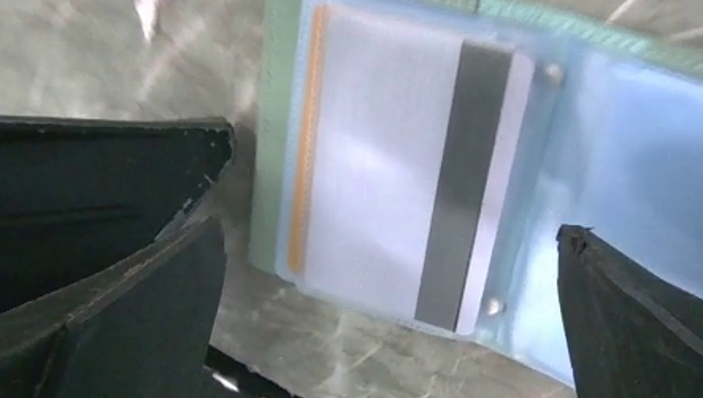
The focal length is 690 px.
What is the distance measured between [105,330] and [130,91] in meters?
0.148

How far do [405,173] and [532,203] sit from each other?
0.037m

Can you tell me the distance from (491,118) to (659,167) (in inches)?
1.79

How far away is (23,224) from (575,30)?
0.140m

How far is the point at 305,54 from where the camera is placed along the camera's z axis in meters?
0.196

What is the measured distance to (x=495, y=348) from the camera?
215 mm

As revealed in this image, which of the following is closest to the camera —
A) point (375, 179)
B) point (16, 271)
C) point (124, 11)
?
point (16, 271)

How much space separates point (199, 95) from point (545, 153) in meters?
0.109

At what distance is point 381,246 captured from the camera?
20.3 centimetres

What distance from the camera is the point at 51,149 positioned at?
0.563 feet

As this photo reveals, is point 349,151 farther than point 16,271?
Yes

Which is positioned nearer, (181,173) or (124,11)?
(181,173)

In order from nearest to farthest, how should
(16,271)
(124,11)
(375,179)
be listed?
(16,271), (375,179), (124,11)

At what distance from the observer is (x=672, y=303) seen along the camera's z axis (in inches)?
3.70

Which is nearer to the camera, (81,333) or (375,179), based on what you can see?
(81,333)

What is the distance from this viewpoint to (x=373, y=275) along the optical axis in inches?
8.25

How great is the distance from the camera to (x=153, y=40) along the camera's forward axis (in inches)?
8.59

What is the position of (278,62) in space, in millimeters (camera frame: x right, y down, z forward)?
(-21, -40, 204)

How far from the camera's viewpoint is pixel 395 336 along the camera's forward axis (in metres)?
0.230

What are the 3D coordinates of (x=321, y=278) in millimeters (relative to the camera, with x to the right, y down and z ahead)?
(-9, 25, 224)

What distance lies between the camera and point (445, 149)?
0.181 m

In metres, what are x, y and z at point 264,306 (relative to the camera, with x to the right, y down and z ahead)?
(-0.030, 0.037, 0.248)

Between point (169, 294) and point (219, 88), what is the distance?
0.353 feet
